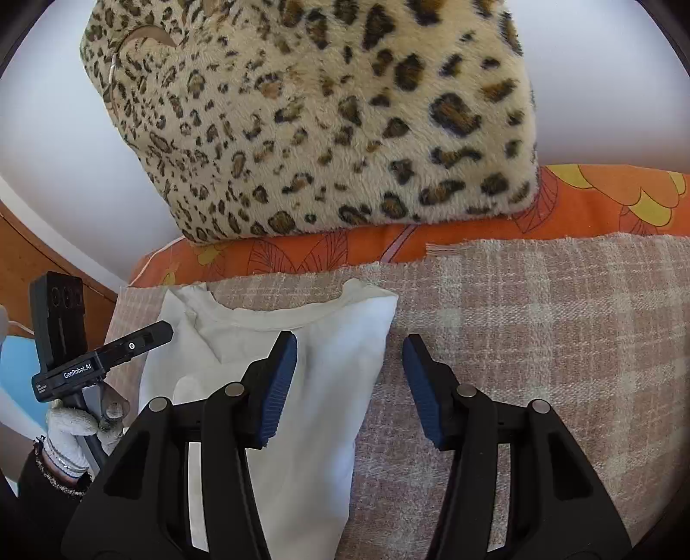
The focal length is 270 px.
From this vantage point, how far off is the surface at (310, 141)?
14.6 centimeters

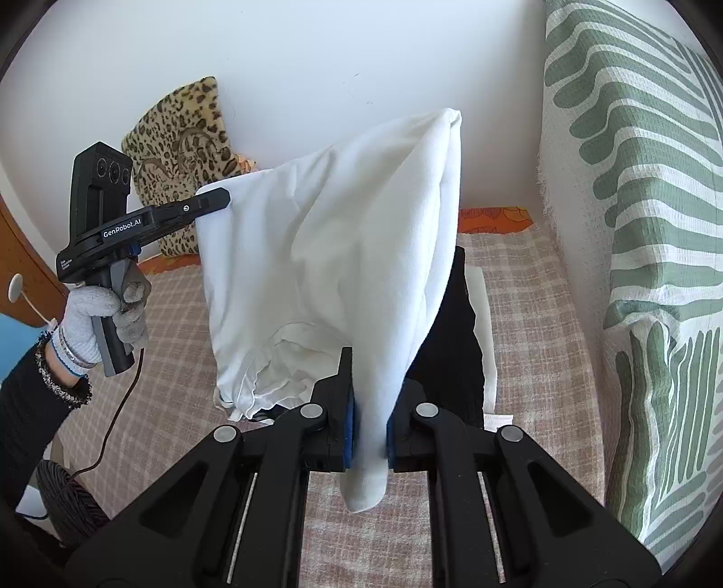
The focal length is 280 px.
From this vantage point, how far off is the surface at (135, 181)?
48.9 centimeters

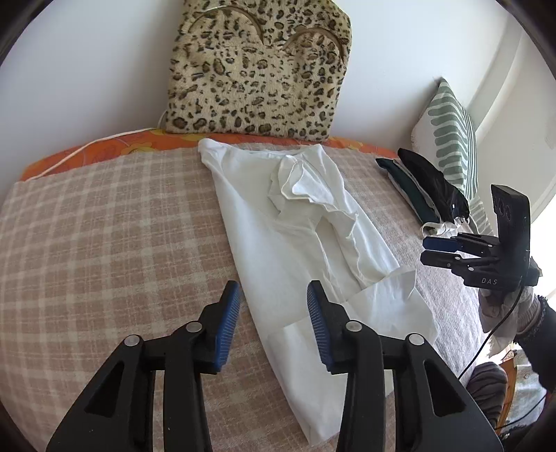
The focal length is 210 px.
From this vantage point, how far off is the surface at (191, 76)?
28.1 centimeters

